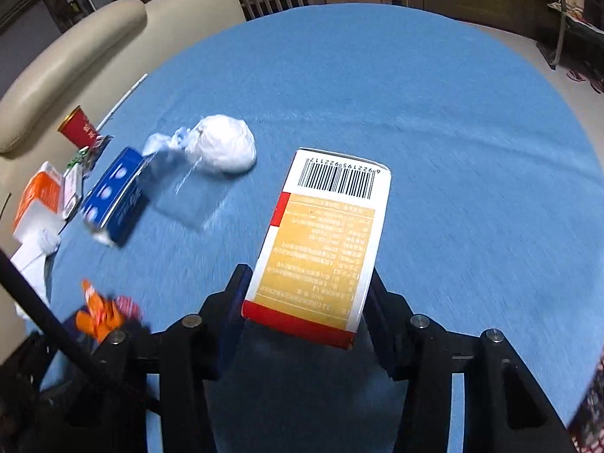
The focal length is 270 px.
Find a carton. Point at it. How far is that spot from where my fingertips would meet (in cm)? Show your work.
Where the fingertips would meet: pixel (303, 271), depth ≈ 12.9 cm
Carton: pixel (324, 241), depth ≈ 9.4 cm
Ahead = object depth - fingertip depth = 9.4 - 12.9 = -3.5 cm
Right of the fingertips ≈ 0.7 cm
Down from the fingertips ≈ -2.1 cm
Straight-line distance = √(ahead² + right² + down²) = √((-3.5)² + 0.7² + (-2.1)²) = 4.1 cm
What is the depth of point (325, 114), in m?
0.23
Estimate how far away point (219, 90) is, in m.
0.32
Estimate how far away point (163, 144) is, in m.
0.21
